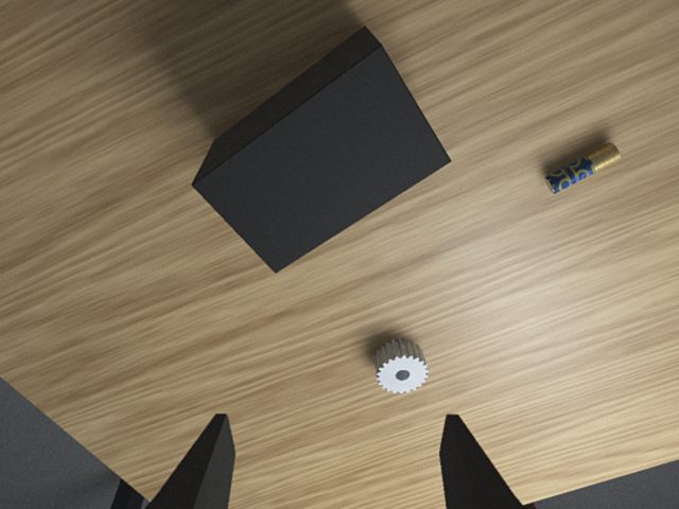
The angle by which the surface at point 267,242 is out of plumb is 90 degrees.
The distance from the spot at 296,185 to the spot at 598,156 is 224 millimeters.
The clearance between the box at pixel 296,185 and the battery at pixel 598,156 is 104 millimeters.
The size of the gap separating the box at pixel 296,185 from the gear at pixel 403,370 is 158 millimeters.
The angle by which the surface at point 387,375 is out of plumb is 90 degrees.
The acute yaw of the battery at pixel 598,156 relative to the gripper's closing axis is 31 degrees.
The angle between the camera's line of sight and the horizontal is 58 degrees.
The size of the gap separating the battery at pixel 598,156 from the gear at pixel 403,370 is 175 millimeters.
